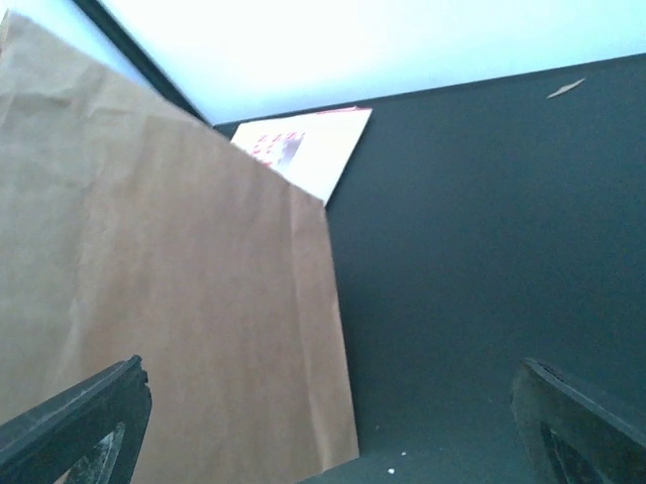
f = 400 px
printed card position in the image = (303, 151)
point (201, 201) depth estimate (cm) = 27.5
